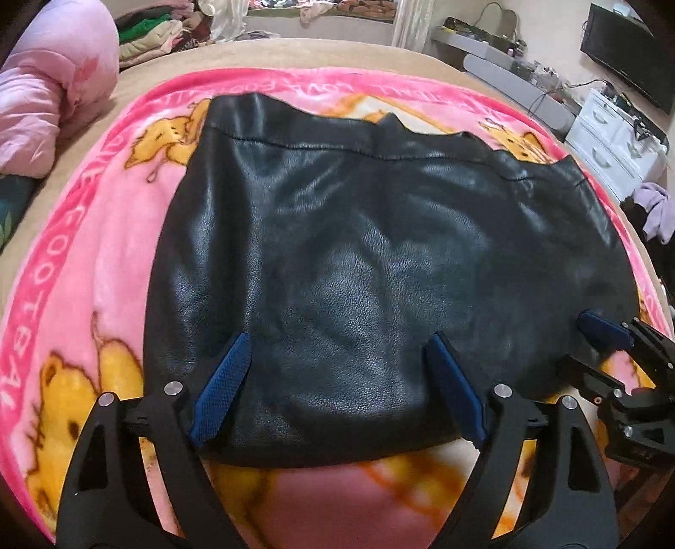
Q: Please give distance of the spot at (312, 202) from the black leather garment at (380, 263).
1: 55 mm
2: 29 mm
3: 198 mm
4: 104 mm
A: 1
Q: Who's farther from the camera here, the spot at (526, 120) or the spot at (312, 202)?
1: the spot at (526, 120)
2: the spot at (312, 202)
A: 1
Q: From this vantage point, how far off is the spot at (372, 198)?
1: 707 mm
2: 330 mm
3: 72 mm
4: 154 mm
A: 4
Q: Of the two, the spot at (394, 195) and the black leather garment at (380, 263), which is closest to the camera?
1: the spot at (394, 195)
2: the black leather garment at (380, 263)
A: 2
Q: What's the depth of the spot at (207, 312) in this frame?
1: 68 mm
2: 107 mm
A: 2
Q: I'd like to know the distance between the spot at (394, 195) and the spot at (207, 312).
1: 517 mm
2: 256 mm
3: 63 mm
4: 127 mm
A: 4
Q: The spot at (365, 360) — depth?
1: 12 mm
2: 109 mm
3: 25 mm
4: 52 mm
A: 2
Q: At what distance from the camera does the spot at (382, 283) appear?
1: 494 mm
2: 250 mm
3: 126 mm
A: 3
